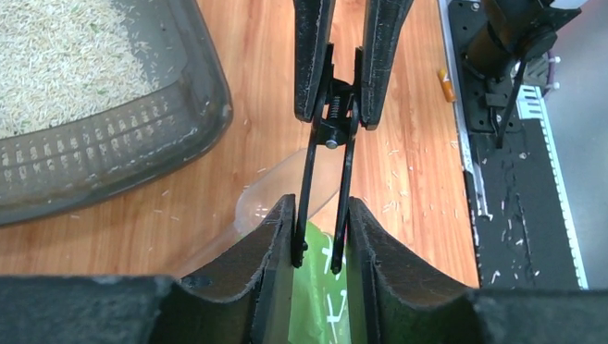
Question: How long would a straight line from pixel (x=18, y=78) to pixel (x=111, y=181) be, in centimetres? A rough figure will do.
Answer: 19

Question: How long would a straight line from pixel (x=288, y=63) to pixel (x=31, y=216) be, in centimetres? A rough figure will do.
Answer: 30

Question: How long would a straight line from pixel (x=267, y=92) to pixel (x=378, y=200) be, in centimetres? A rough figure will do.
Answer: 17

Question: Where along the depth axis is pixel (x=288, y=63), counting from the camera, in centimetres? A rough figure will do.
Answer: 48

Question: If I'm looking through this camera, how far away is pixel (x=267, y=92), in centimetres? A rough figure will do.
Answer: 46

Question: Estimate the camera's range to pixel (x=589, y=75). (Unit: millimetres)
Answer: 531

